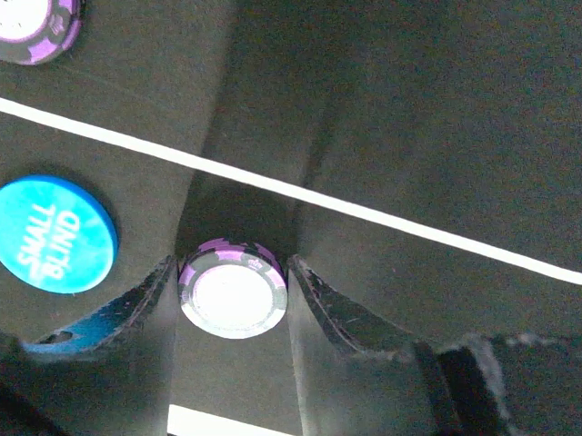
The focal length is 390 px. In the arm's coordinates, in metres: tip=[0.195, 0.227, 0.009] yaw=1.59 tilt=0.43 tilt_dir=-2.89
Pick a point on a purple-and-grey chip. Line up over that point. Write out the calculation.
Purple-and-grey chip: pixel (233, 289)
Spot straight below the gripper: (233, 265)
Error right in the picture ≈ 0.002 m
Error up in the picture ≈ -0.002 m
Picture right, in the arm's axes = (cos(yaw), sin(yaw)) = (cos(1.59), sin(1.59)) = (-0.019, 1.000)
Picture up, in the arm's axes = (-sin(yaw), cos(yaw)) = (-1.000, -0.019)
Move = error right * picture right + error up * picture up = 0.002 * (-0.019, 1.000) + (-0.002) * (-1.000, -0.019) = (0.002, 0.002) m
New position = tip + move = (0.195, 0.227) + (0.002, 0.002) = (0.197, 0.229) m
Distance to move = sqrt(0.002^2 + 0.002^2) = 0.003 m
Lined up before moving (within 0.02 m)? 0.003 < 0.02, so yes
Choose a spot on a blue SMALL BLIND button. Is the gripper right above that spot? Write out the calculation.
Blue SMALL BLIND button: pixel (51, 233)
Spot straight below the gripper: (233, 265)
Error right in the picture ≈ -0.069 m
Error up in the picture ≈ 0.012 m
Picture right, in the arm's axes = (cos(yaw), sin(yaw)) = (cos(1.59), sin(1.59)) = (-0.019, 1.000)
Picture up, in the arm's axes = (-sin(yaw), cos(yaw)) = (-1.000, -0.019)
Move = error right * picture right + error up * picture up = -0.069 * (-0.019, 1.000) + 0.012 * (-1.000, -0.019) = (-0.011, -0.069) m
New position = tip + move = (0.195, 0.227) + (-0.011, -0.069) = (0.184, 0.158) m
Distance to move = sqrt((-0.011)^2 + (-0.069)^2) = 0.070 m
Lined up (within 0.02 m)? 0.070 >= 0.02, so no
